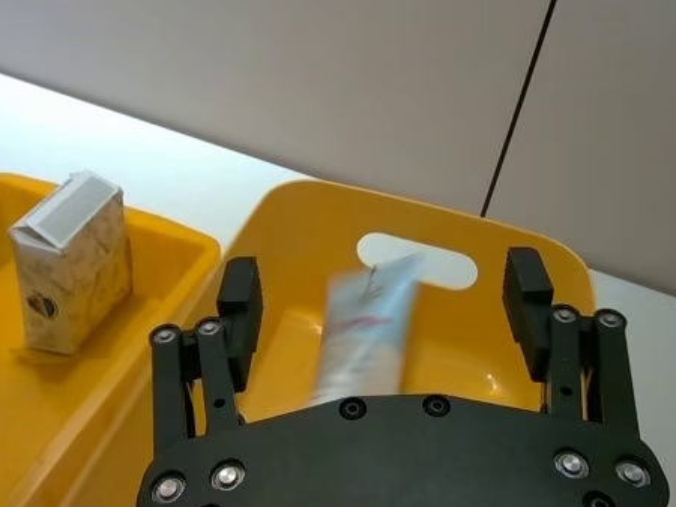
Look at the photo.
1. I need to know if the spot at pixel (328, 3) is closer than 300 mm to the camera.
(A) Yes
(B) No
(B)
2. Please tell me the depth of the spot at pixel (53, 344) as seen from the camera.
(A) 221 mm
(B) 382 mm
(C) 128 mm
(B)
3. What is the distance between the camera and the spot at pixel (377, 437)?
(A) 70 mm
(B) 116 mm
(B)
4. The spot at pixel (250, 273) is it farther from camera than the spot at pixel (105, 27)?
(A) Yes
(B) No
(B)
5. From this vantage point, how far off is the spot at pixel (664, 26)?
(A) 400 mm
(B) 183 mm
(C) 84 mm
(A)
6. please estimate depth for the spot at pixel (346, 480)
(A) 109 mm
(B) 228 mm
(A)
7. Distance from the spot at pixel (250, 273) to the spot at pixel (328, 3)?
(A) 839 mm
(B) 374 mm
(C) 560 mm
(B)
